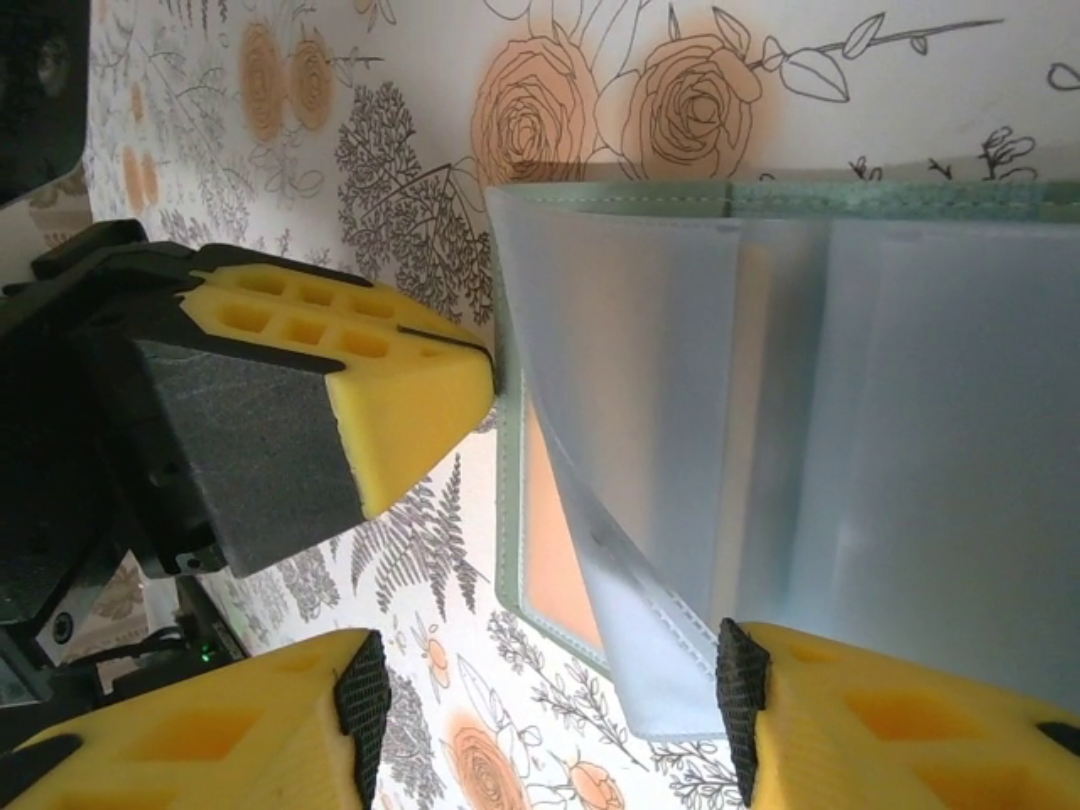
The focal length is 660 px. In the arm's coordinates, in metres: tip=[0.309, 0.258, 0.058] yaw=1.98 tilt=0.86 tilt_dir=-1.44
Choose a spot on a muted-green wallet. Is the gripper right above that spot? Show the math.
Muted-green wallet: pixel (743, 201)
Spot straight below the gripper: (724, 560)
Error right in the picture ≈ 0.001 m
Error up in the picture ≈ 0.063 m
Picture right, in the arm's axes = (cos(yaw), sin(yaw)) = (cos(1.98), sin(1.98)) = (-0.398, 0.917)
Picture up, in the arm's axes = (-sin(yaw), cos(yaw)) = (-0.917, -0.398)
Move = error right × picture right + error up × picture up = 0.001 × (-0.398, 0.917) + 0.063 × (-0.917, -0.398) = (-0.058, -0.024) m
New position = tip + move = (0.309, 0.258) + (-0.058, -0.024) = (0.251, 0.234) m
Distance to move = √((-0.058)² + (-0.024)²) = 0.063 m
Lined up (within 0.02 m)? 0.063 ≥ 0.02, so no
